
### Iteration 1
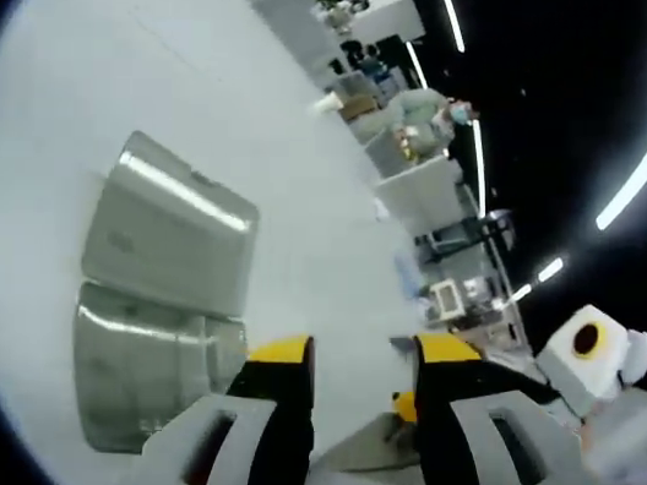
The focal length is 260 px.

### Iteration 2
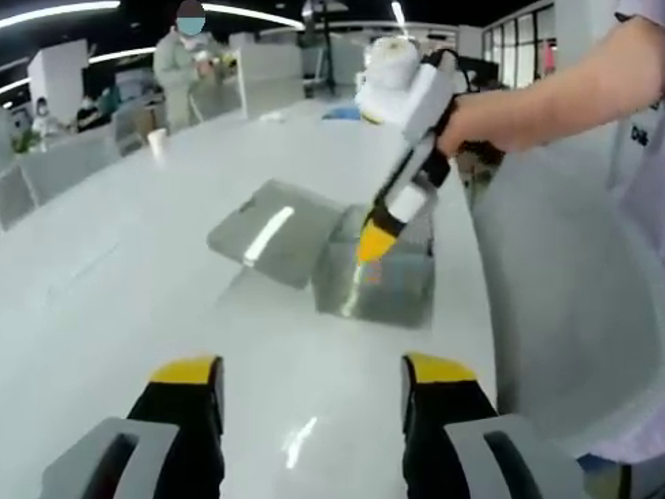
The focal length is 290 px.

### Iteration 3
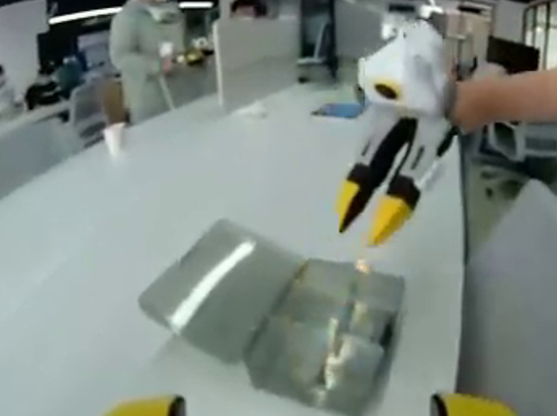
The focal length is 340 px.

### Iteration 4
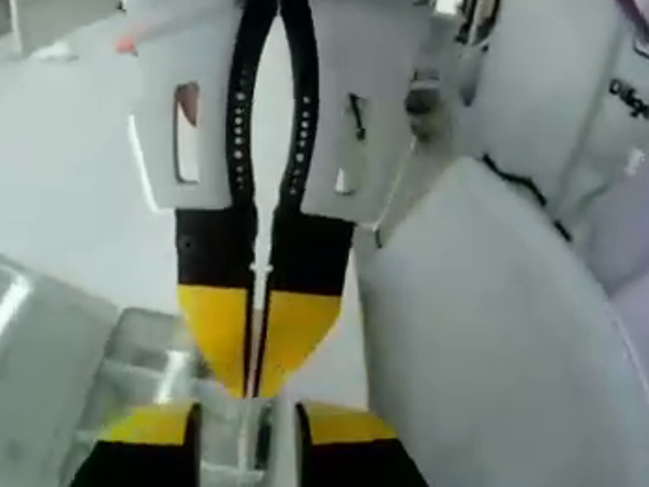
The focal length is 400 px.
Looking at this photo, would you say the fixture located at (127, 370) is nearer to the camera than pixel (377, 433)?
No.
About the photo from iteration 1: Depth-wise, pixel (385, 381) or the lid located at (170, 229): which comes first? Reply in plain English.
Of pixel (385, 381) and the lid located at (170, 229), the camera is closer to the lid located at (170, 229).
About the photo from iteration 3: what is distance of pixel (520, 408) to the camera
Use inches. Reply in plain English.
Pixel (520, 408) is at a depth of 8.2 inches.
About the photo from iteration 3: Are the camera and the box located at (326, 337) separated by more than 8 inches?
Yes.
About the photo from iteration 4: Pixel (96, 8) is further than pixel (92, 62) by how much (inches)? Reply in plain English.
The front-to-back separation from pixel (92, 62) back to pixel (96, 8) is 13.6 inches.
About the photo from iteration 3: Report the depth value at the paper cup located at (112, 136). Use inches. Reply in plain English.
The image puts the paper cup located at (112, 136) at a depth of 39.4 inches.
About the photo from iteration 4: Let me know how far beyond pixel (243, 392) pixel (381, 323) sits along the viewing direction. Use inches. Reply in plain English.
The distance from the camera to pixel (381, 323) minus the distance to pixel (243, 392) comes out to 9.5 inches.
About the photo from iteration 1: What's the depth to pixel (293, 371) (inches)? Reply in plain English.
The camera sees pixel (293, 371) at a depth of 3.3 inches.
